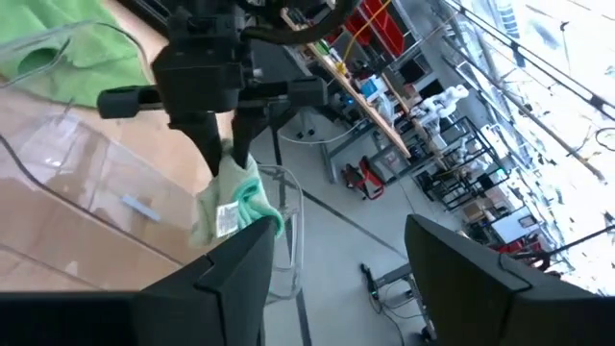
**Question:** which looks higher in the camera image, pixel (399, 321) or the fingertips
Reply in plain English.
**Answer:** In the camera image, the fingertips appear higher than pixel (399, 321).

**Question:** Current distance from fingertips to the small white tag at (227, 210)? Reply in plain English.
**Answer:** The separation between the fingertips and the small white tag at (227, 210) measures 0.178 metres.

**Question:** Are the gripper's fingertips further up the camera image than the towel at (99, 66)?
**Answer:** No.

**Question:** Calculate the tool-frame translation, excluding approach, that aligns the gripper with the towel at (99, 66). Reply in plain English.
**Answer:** The alignment correction needed for the towel at (99, 66) in the gripper frame is 0.255 metres to the left and 0.048 metres up.

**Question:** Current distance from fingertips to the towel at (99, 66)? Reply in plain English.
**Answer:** The separation between the fingertips and the towel at (99, 66) measures 0.382 metres.

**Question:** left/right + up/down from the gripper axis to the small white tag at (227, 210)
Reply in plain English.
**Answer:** Aligning the claw with the small white tag at (227, 210) in the end effector's frame takes 0.081 metres to the left and 0.068 metres down.

